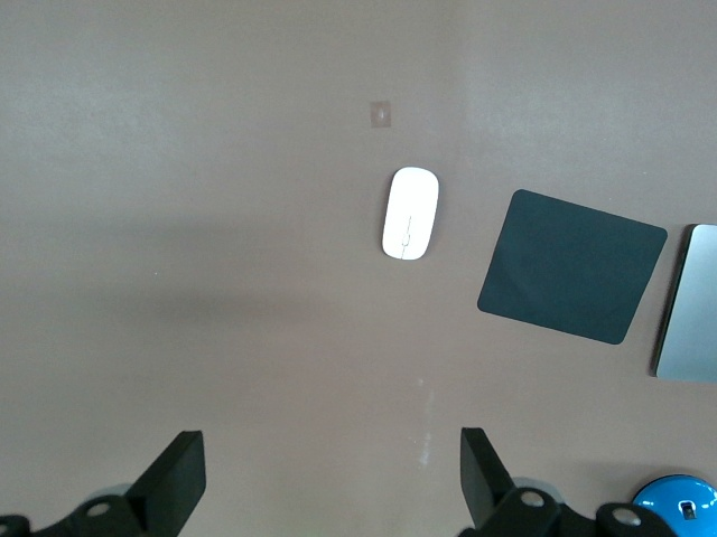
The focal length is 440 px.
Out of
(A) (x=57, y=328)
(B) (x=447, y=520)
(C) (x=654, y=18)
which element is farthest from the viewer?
(B) (x=447, y=520)

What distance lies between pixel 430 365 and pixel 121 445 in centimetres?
45.7

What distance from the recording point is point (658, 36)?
493 millimetres

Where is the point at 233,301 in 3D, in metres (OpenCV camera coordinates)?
(-0.168, 0.037, 0.568)

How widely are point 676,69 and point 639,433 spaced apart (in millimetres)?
479

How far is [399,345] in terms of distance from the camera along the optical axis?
0.582 meters

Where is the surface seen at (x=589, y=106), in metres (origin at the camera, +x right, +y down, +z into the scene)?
(0.270, -0.198, 0.510)

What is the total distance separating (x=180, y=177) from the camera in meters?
0.530

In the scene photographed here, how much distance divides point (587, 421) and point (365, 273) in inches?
14.94

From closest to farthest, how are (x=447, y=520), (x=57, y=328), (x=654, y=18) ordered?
1. (x=654, y=18)
2. (x=57, y=328)
3. (x=447, y=520)

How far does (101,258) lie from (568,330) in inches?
24.33

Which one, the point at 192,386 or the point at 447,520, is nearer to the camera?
the point at 192,386

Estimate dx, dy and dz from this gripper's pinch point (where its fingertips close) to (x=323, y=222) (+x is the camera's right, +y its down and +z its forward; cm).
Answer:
(-3.8, -12.6, 37.9)

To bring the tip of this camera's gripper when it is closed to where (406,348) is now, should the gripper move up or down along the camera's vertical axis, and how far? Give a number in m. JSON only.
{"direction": "down", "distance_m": 0.039}

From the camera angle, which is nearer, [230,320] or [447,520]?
[230,320]

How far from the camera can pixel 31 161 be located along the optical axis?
52.7cm

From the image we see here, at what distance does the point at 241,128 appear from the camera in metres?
0.517

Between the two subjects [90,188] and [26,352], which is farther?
[26,352]

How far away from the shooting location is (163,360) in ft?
1.927

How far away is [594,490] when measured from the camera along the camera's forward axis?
0.634m

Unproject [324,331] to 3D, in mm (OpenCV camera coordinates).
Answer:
(-50, 78, 577)

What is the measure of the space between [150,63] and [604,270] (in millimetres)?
610

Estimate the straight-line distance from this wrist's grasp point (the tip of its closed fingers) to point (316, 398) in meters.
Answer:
0.453

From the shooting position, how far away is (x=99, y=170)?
0.529 meters

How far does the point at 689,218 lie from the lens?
1.772 ft

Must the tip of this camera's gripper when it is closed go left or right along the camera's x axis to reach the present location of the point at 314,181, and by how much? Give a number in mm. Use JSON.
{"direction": "left", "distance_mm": 48}

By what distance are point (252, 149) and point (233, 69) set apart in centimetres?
9.1
